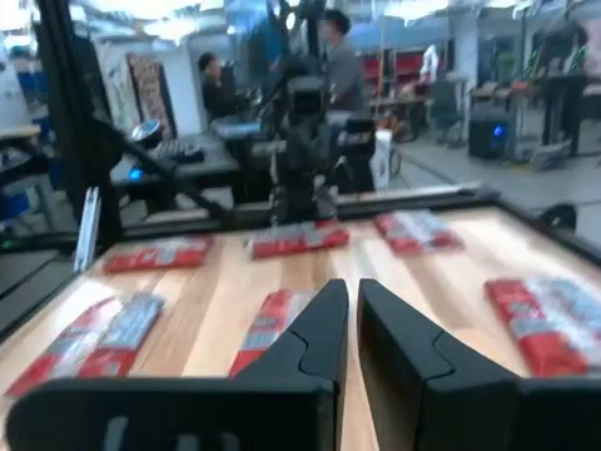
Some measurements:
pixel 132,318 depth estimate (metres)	0.471
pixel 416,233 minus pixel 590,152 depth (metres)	-3.886
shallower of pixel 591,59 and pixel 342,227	pixel 342,227
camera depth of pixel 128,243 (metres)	0.770
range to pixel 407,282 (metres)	0.516
